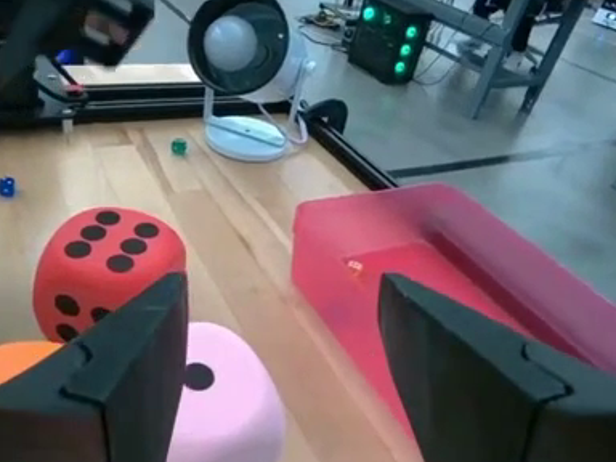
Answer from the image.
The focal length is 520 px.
[request] If the image is turned a quarter turn counterclockwise, does the pink die located at (231, 417) end up higher or lower than the red die located at (113, 249)?
[reply] higher
[request] Would pushing the pink die located at (231, 417) to the right, as seen from the camera, move it toward the red die located at (113, 249)?
[reply] no
